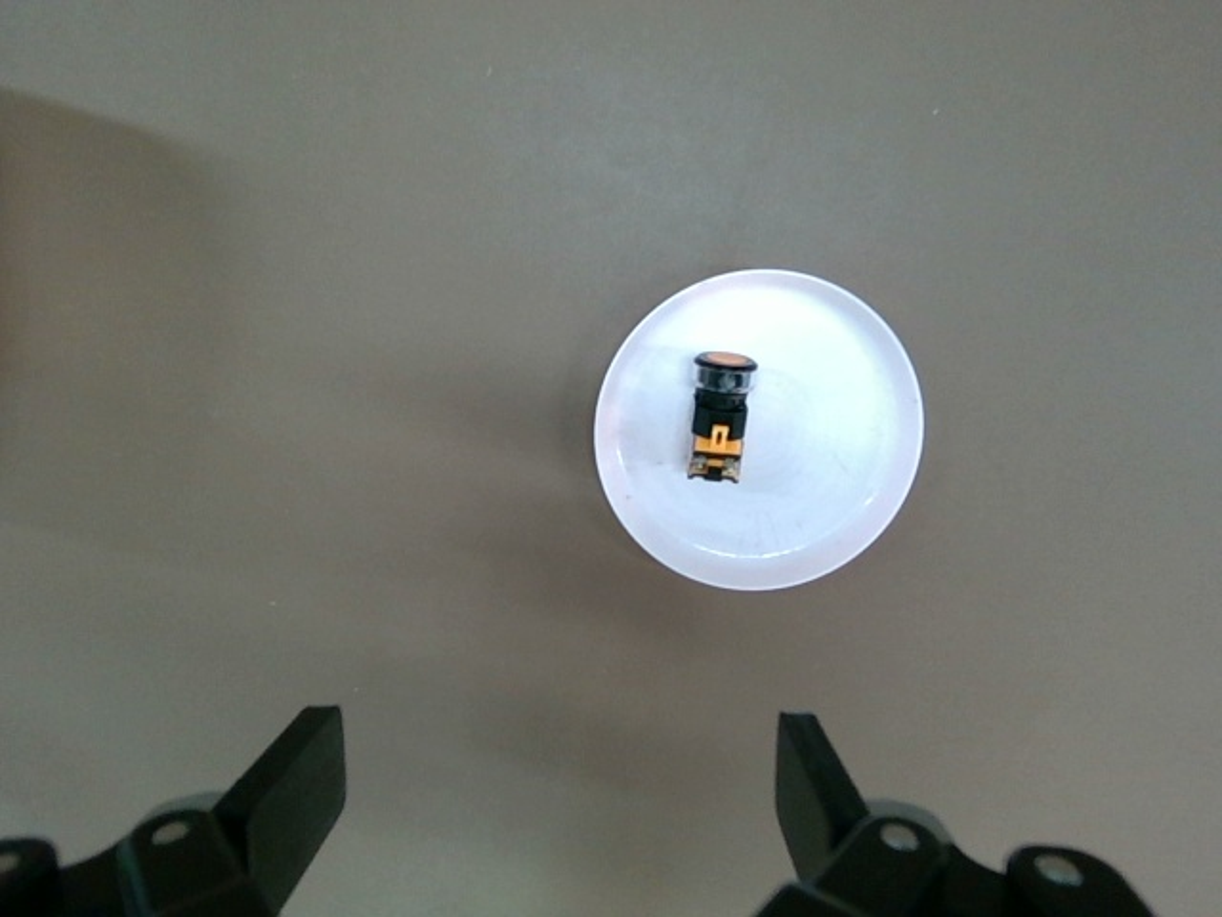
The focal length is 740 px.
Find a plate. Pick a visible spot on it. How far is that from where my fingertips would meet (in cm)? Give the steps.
Where the fingertips would meet: pixel (567, 730), depth ≈ 16.4 cm
Plate: pixel (833, 438), depth ≈ 43.1 cm
Forward = object depth - fingertip depth = 43.1 - 16.4 = 26.7 cm
Right of the fingertips ≈ 13.8 cm
Down from the fingertips ≈ -7.3 cm
Distance = √(forward² + right² + down²) = √(26.7² + 13.8² + (-7.3)²) = 30.9 cm
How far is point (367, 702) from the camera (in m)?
0.491
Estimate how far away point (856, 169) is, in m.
0.400
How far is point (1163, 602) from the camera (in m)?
0.448
